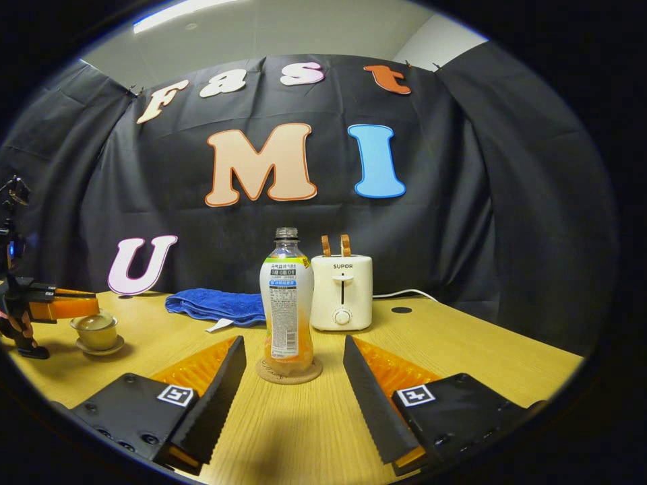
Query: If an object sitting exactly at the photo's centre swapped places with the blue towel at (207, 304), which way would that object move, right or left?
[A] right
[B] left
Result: B
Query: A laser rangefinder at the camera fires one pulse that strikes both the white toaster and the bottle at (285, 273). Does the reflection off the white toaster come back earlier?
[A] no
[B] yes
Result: A
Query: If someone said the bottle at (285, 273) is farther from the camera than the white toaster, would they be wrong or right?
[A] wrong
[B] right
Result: A
